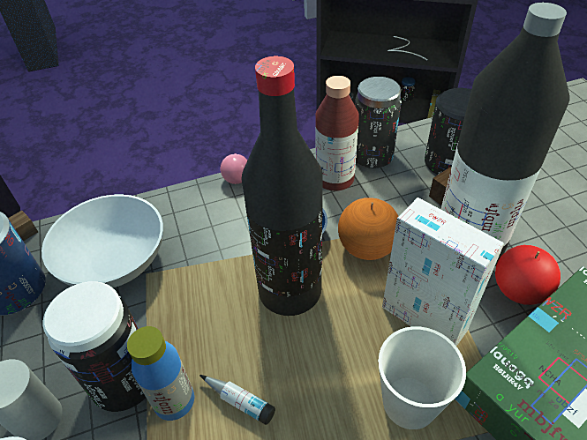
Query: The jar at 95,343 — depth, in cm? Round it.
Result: 43
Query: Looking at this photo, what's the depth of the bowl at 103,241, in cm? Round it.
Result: 67
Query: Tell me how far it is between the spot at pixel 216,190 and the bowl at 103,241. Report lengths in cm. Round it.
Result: 17
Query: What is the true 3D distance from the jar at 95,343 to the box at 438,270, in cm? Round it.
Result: 31
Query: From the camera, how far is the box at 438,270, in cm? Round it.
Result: 48
